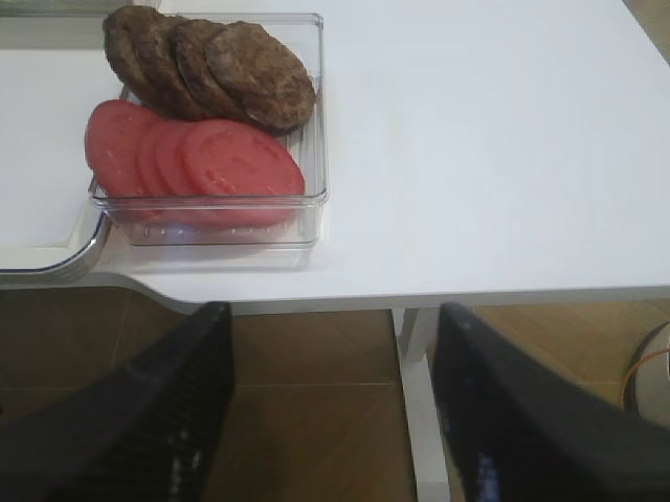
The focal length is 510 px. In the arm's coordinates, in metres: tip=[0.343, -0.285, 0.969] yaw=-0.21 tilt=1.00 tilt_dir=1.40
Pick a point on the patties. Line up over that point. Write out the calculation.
Patties: at (210, 63)
Going straight down, the gripper lands at: (353, 473)
Error right in the picture ≈ -0.086 m
Error up in the picture ≈ 0.231 m
Picture right, in the arm's axes = (cos(yaw), sin(yaw)) = (cos(-0.21), sin(-0.21)) = (0.978, -0.208)
Picture up, in the arm's axes = (-sin(yaw), cos(yaw)) = (0.208, 0.978)
Move = error right × picture right + error up × picture up = -0.086 × (0.978, -0.208) + 0.231 × (0.208, 0.978) = (-0.036, 0.244) m
Goal = tip + move = (0.343, -0.285) + (-0.036, 0.244) = (0.307, -0.041) m
Distance to move = √((-0.036)² + 0.244²) = 0.247 m
Lined up to begin with (within 0.02 m)? 0.247 ≥ 0.02, so no
